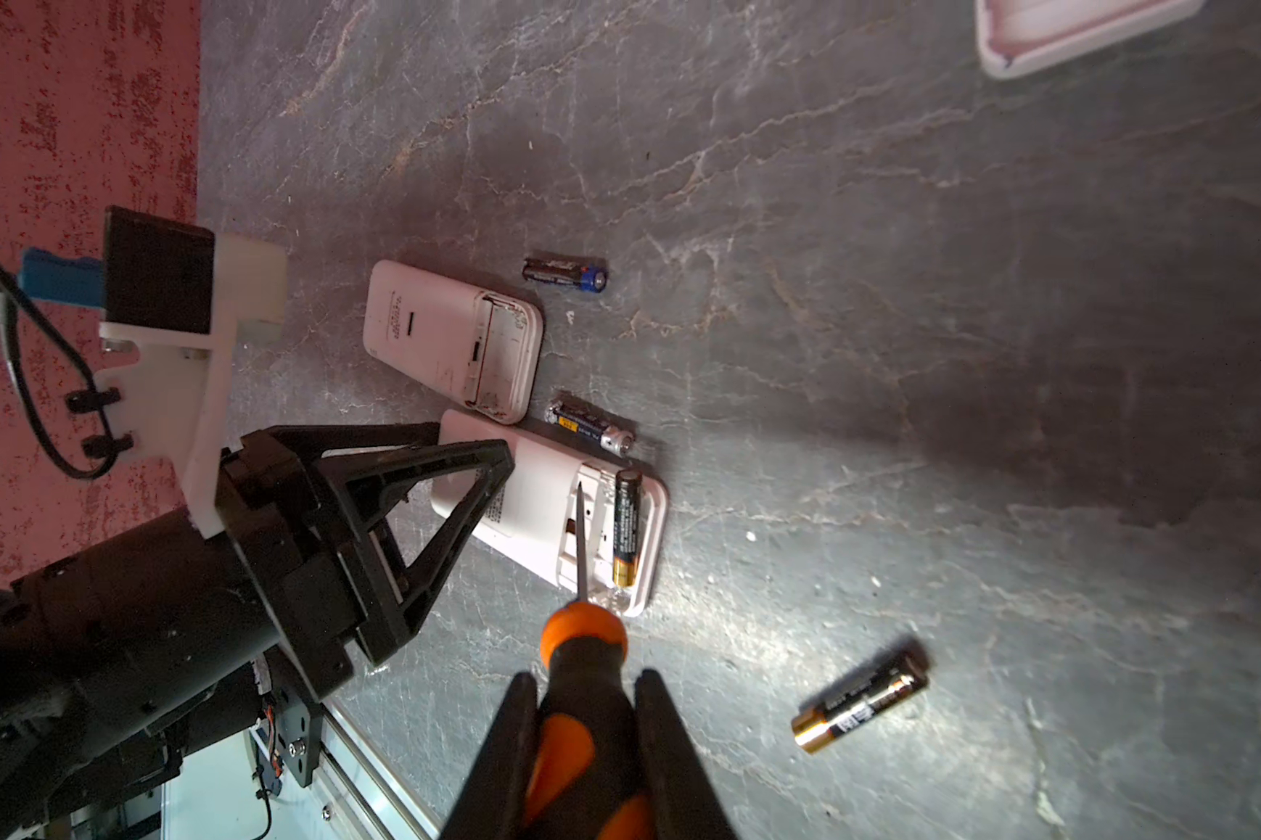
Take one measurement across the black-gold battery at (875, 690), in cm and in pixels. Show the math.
Actual size ≈ 4.4 cm
Edges: (795, 739), (921, 663)
Size in pixels = √((921 - 795)² + (739 - 663)²) = 147 px
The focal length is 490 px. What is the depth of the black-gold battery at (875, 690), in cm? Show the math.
Distance from the camera = focal length · actual size / size in pixels = 490 · 4.4 / 147 = 14.7 cm
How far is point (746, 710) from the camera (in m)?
0.17
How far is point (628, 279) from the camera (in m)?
0.20
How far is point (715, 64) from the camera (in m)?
0.17
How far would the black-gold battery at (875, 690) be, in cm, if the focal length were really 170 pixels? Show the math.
Distance from the camera = focal length · actual size / size in pixels = 170 · 4.4 / 147 = 5.1 cm
